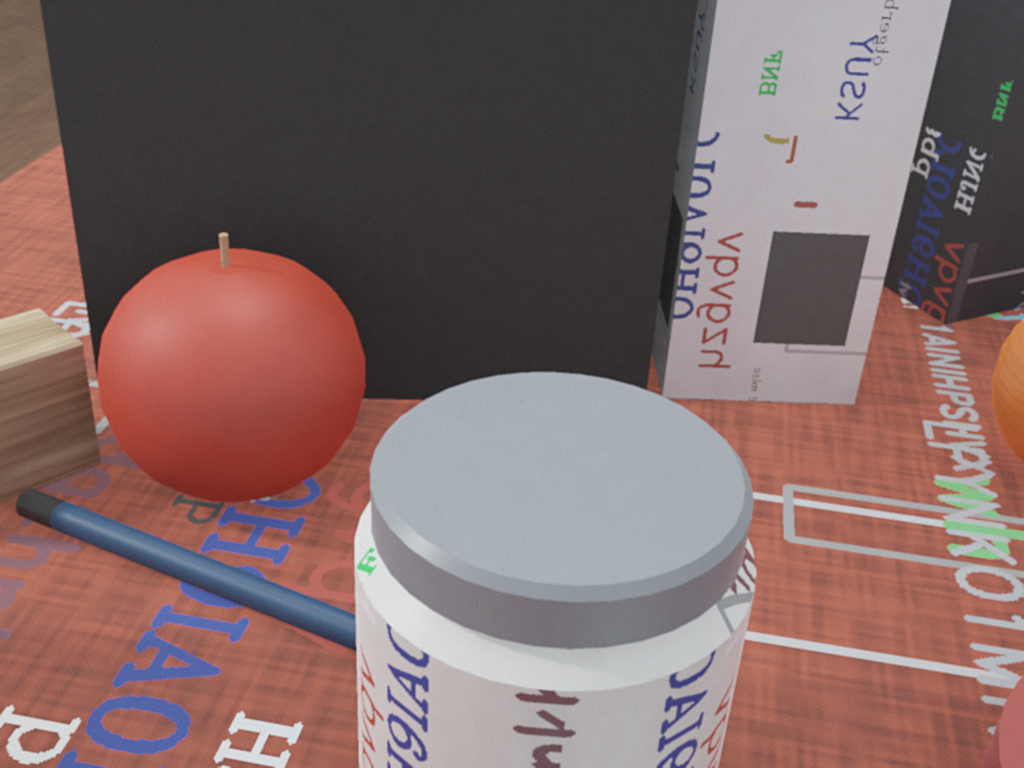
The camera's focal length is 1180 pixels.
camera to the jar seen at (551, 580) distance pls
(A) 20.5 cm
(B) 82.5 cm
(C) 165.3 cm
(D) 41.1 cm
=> (A) 20.5 cm
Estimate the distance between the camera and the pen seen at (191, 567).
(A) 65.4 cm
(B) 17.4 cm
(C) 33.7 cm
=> (C) 33.7 cm
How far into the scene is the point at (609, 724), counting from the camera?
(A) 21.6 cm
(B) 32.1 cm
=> (A) 21.6 cm
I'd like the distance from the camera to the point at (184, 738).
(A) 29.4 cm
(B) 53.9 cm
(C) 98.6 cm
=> (A) 29.4 cm
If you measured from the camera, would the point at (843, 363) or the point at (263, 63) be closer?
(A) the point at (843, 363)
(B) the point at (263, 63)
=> (B) the point at (263, 63)
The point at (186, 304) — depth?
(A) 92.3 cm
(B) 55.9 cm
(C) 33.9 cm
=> (C) 33.9 cm
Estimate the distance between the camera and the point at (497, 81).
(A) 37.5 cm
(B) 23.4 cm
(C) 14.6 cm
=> (A) 37.5 cm
